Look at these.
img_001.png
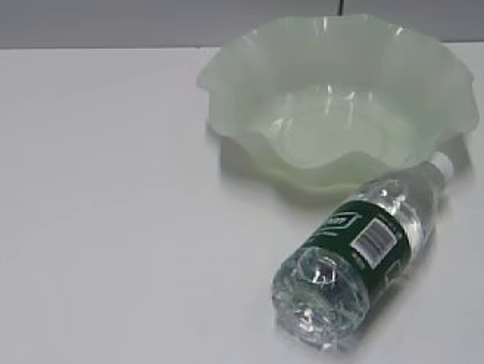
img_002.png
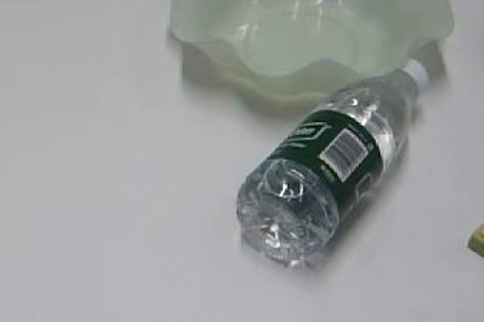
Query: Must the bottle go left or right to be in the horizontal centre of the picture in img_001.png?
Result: left
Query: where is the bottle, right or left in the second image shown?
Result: right
